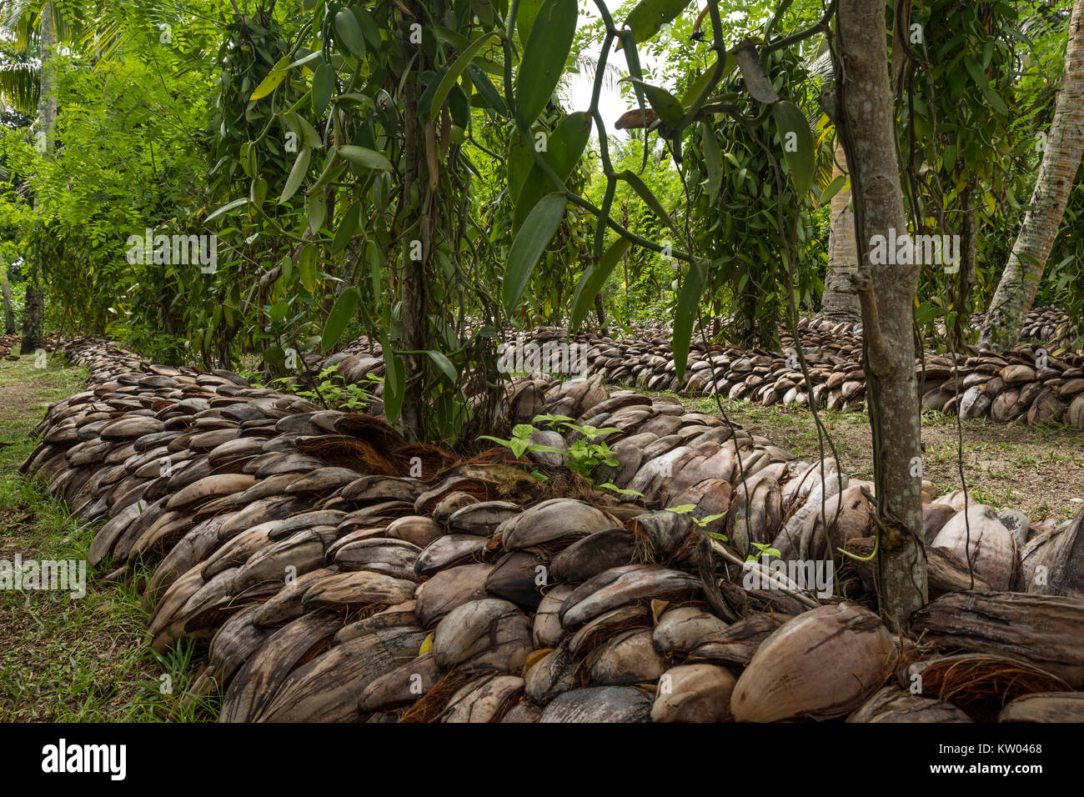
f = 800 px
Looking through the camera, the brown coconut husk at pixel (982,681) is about 1174 mm away.
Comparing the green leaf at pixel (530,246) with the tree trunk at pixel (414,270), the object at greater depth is the tree trunk.
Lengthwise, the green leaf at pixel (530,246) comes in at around 149 mm.
